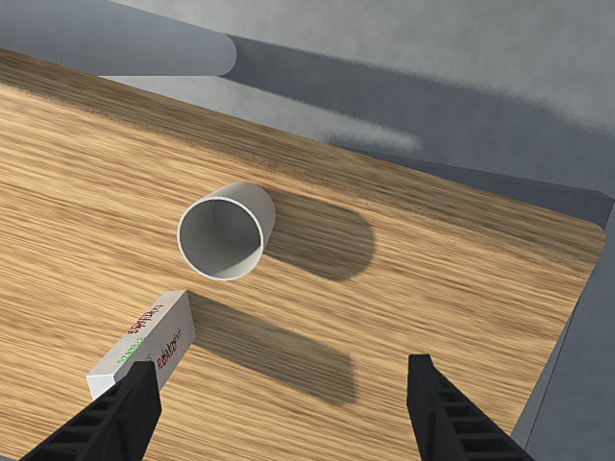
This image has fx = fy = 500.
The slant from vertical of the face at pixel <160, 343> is 0 degrees.
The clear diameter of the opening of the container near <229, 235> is 53 millimetres.
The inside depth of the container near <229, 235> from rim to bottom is 61 millimetres.
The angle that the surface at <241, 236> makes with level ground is 0 degrees.
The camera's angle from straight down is 18 degrees.
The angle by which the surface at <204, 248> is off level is 87 degrees.
